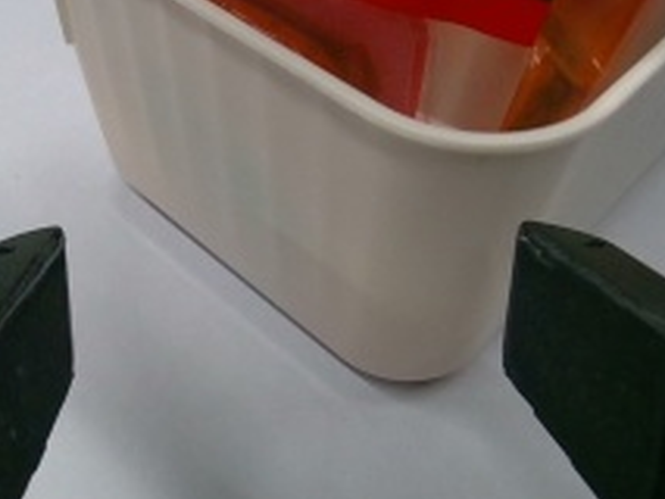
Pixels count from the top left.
<question>How far away from the viewer does the surface at [117, 151] sit?
[A] 9.6 cm
[B] 82.7 cm
[C] 40.4 cm
[D] 19.7 cm</question>
<answer>D</answer>
<question>Am I right that the surface at [532, 431] is closer to the camera than the surface at [351, 213], or not?
[A] Yes
[B] No</question>
<answer>B</answer>
<question>From the viewpoint of this shot, is the surface at [235, 176] under 28 cm away?
[A] No
[B] Yes</question>
<answer>B</answer>
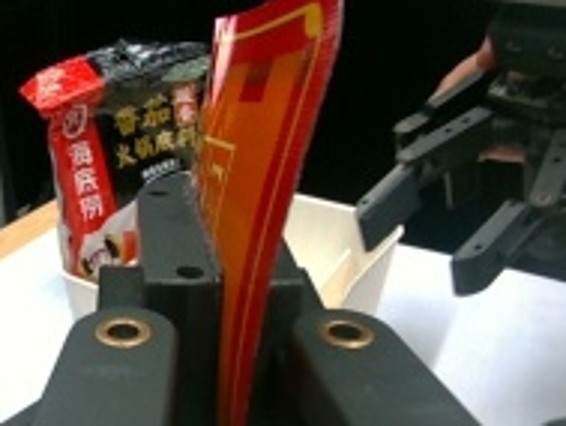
<question>How far away from the viewer does the surface at [306, 298] sit?
[A] 9.0 cm
[B] 19.3 cm</question>
<answer>A</answer>
<question>Am I right that the surface at [528, 220] is closer to the camera than the surface at [181, 88], or not?
[A] No
[B] Yes</question>
<answer>B</answer>
<question>From the viewpoint of this shot, is the surface at [408, 46] under 58 cm away?
[A] No
[B] Yes</question>
<answer>A</answer>
